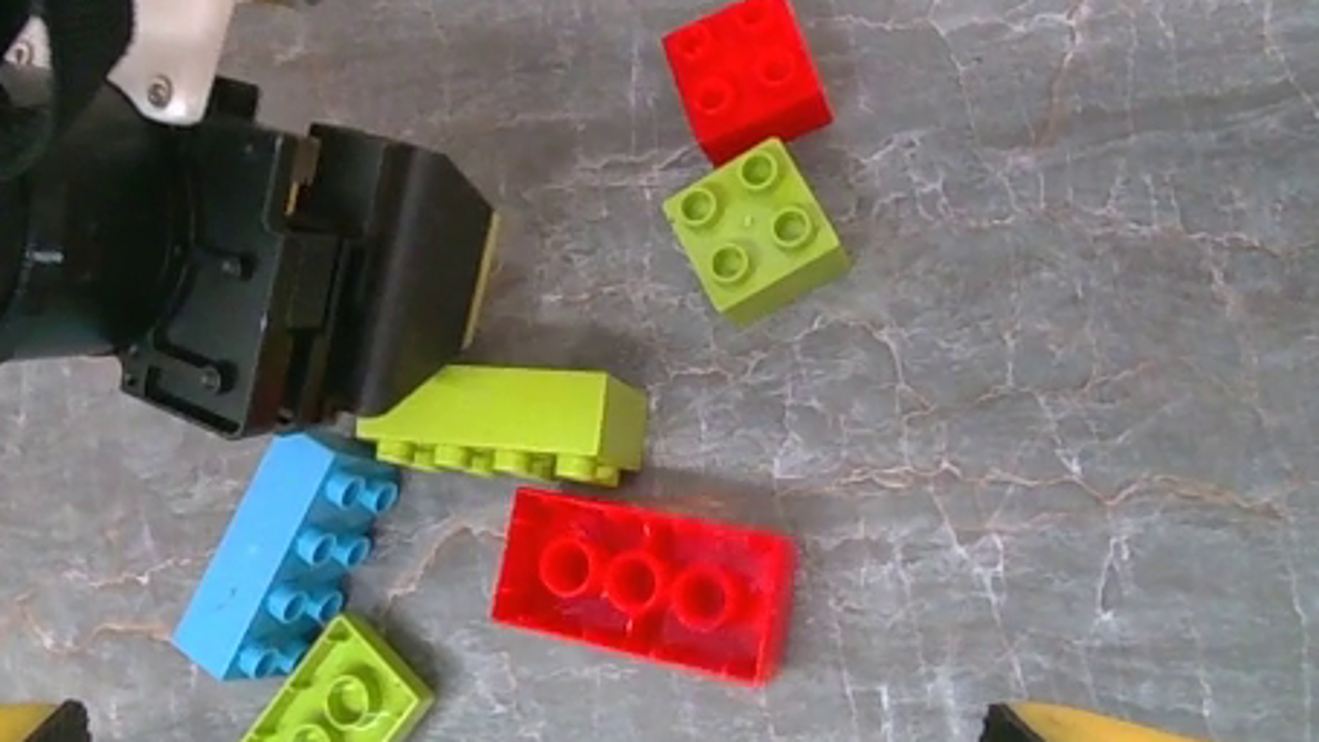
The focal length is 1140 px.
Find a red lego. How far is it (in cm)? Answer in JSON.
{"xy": [685, 592], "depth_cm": 24.7}
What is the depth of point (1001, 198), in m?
0.260
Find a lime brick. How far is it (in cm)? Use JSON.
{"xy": [752, 224], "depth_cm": 26.3}
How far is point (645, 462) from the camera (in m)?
0.280
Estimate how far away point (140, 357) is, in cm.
22.9
